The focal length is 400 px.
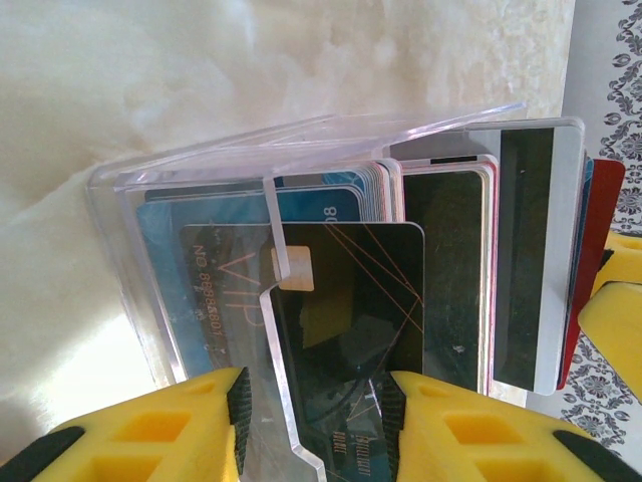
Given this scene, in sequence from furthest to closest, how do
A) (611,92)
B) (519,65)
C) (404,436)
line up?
(611,92) > (519,65) > (404,436)

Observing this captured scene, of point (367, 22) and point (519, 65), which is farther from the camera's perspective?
point (519, 65)

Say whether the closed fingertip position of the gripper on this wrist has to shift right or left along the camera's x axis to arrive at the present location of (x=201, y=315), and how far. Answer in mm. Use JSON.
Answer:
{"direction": "left", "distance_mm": 29}

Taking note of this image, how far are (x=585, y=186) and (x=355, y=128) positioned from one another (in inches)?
3.39

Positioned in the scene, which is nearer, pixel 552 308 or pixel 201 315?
pixel 201 315

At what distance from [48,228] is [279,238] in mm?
54

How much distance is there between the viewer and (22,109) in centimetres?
8.2

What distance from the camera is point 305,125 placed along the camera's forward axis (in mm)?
144

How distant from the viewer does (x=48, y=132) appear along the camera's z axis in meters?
0.086

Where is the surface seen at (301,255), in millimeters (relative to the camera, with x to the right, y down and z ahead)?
(-3, 2, 83)

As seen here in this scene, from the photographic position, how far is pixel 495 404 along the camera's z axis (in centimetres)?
7.1

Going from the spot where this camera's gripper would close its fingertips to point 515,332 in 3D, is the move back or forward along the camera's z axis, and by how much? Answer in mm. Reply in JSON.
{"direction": "forward", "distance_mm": 42}

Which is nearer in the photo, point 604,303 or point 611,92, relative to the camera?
point 604,303

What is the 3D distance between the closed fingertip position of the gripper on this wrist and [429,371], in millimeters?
44

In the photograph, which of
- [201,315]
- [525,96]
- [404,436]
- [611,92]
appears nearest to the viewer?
[404,436]

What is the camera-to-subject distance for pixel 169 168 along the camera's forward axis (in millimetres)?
104

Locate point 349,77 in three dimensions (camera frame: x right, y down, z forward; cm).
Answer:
(1.4, -6.7, 15.8)

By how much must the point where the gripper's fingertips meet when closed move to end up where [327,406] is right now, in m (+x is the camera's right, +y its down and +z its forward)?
(0.002, 0.005, 0.003)

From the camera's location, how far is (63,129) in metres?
0.088

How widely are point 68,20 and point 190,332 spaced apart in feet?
0.253

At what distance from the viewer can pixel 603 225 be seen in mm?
118

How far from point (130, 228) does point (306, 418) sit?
0.219 ft

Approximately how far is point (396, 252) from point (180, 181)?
50mm

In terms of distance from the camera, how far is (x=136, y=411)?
0.069m

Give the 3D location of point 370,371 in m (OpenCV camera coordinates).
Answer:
(0.013, 0.029, 0.091)

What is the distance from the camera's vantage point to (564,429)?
0.063 metres

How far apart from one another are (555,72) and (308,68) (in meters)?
0.363
